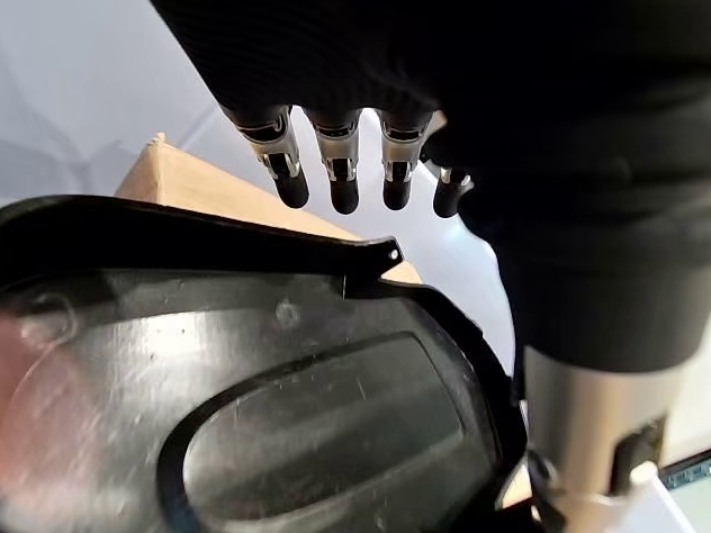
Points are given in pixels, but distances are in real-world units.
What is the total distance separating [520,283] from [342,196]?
128 millimetres

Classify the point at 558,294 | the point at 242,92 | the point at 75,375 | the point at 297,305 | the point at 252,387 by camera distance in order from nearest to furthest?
the point at 558,294
the point at 242,92
the point at 75,375
the point at 252,387
the point at 297,305

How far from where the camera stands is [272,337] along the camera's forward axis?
0.512 ft

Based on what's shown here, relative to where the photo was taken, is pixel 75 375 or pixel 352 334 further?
pixel 352 334

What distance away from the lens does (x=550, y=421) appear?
0.235 ft

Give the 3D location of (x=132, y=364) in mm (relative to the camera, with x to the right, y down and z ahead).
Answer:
(-75, 33, 119)

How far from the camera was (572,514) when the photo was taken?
0.077m

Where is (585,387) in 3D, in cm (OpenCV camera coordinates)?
(4.3, 2.2, 6.3)

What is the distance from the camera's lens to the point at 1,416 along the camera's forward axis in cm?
9.3

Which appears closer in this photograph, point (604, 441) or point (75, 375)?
point (604, 441)

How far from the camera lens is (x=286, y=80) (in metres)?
0.080

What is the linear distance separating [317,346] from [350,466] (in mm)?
53

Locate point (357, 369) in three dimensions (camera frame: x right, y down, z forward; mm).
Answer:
(1, 52, 172)

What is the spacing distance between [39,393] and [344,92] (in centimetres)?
11.8

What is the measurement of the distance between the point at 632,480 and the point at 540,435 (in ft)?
0.060

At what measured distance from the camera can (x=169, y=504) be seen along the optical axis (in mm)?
103

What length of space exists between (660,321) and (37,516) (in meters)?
0.144

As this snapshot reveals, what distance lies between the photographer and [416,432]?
16.8cm

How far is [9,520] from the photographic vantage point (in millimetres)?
84

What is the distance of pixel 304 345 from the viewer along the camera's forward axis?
16.3 cm

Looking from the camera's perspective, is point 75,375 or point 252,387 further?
point 252,387

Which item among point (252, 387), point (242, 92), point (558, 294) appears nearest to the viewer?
point (558, 294)

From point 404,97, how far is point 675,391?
3.10 inches
